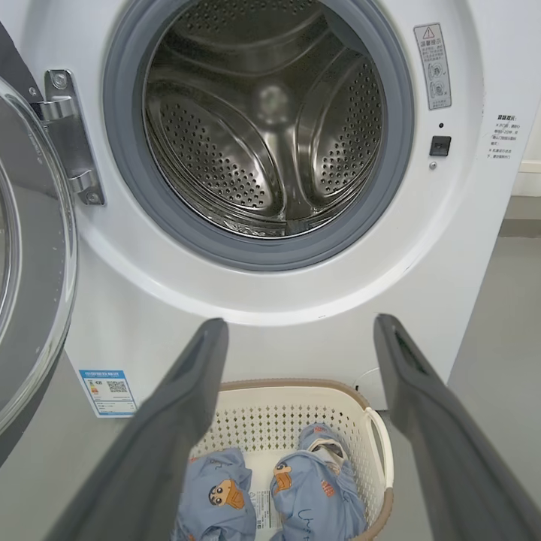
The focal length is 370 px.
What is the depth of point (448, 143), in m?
0.405
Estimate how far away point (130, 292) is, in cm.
45.5
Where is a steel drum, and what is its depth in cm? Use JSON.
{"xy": [258, 128], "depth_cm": 42.6}
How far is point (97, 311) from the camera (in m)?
0.467
